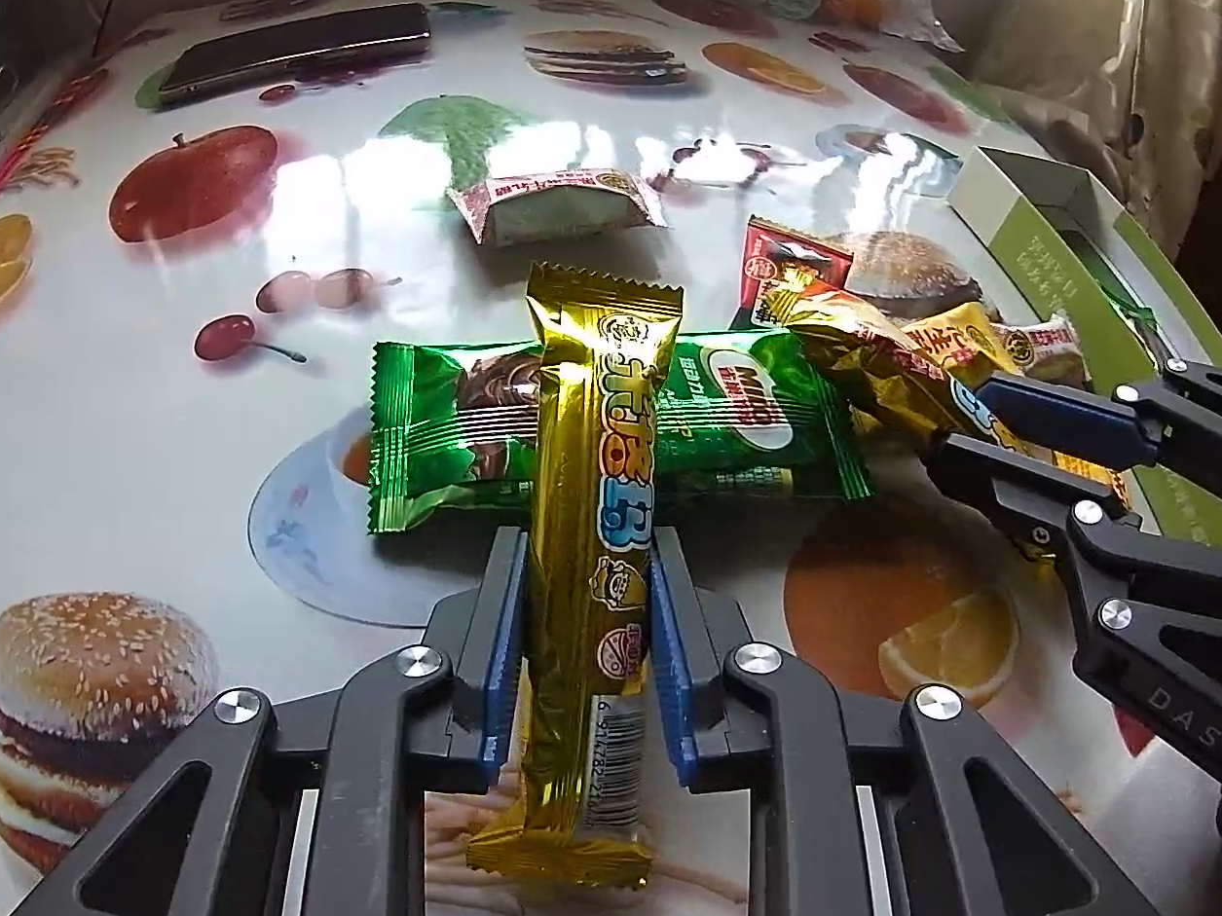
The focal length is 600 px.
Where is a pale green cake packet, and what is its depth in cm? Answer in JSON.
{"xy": [554, 208], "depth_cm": 18.8}
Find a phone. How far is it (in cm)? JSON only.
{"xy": [301, 48], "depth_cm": 27.0}
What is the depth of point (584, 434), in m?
0.111
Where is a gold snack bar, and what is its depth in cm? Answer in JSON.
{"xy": [593, 422], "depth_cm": 11.2}
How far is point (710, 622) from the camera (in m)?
0.088
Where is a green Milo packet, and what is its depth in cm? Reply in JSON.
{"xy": [709, 432], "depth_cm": 14.1}
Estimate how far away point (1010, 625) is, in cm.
13.3
